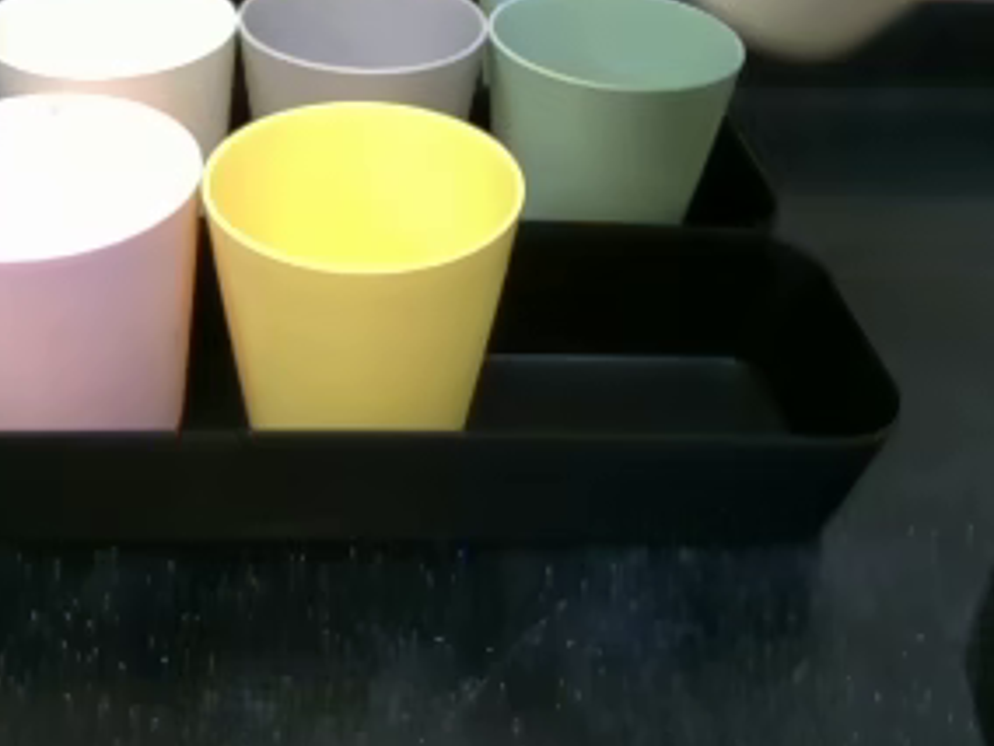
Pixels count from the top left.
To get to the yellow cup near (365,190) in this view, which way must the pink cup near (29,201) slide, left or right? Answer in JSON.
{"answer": "right"}

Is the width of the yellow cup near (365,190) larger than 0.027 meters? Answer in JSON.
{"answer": true}

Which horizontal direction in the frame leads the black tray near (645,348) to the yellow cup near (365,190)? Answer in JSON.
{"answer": "left"}

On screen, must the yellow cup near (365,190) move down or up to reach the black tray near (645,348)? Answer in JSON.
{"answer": "down"}

